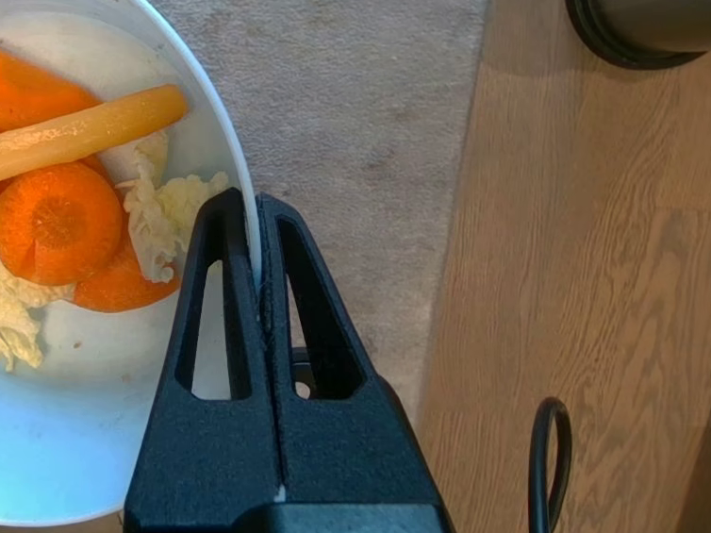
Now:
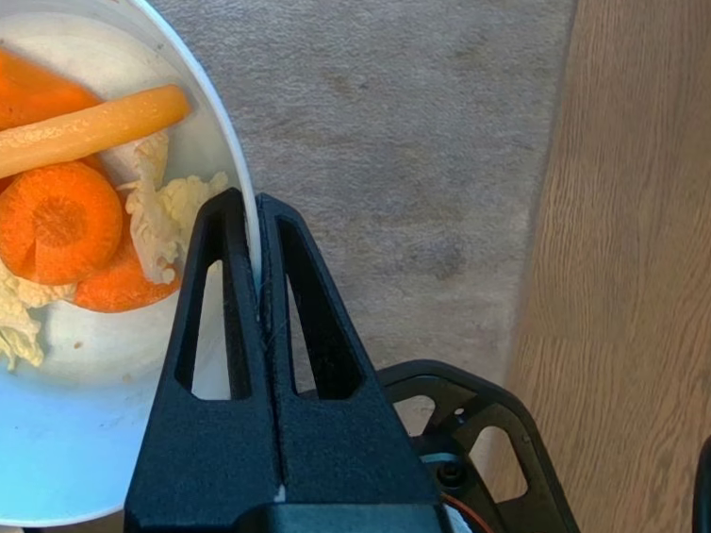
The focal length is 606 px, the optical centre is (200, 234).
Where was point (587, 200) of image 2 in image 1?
[479, 293]
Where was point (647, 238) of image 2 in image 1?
[526, 324]
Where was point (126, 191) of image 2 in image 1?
moved
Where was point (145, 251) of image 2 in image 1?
moved
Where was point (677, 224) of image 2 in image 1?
[549, 311]
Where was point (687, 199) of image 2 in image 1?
[557, 291]
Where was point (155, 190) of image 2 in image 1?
moved
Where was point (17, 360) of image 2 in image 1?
moved
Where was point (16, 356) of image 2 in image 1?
moved
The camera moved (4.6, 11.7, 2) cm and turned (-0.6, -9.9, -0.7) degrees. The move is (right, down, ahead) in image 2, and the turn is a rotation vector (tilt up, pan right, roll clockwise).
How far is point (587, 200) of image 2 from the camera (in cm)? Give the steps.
In image 1: (479, 293)
Lens distortion: small
Corrected for the turn = (479, 293) rotated by (0.6, 9.9, 0.7) degrees = (617, 297)
Shift in y = 297 - 200 = 97 px
Pixels from centre = 297 - 234 = 63 px
Depth = (focal length * move down - pixels from centre * move ahead) / shift = (606 * 11.7 - 63 * 2) / 97 = (7090.2 - 126) / 97 = 6964.2 / 97 = 71.8 cm
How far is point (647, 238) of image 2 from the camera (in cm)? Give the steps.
In image 1: (526, 324)
Lens distortion: small
Corrected for the turn = (526, 324) rotated by (0.6, 9.9, 0.7) degrees = (674, 333)
Shift in y = 333 - 238 = 95 px
Pixels from centre = 333 - 234 = 99 px
Depth = (focal length * move down - pixels from centre * move ahead) / shift = (606 * 11.7 - 99 * 2) / 95 = (7090.2 - 198) / 95 = 6892.2 / 95 = 72.5 cm
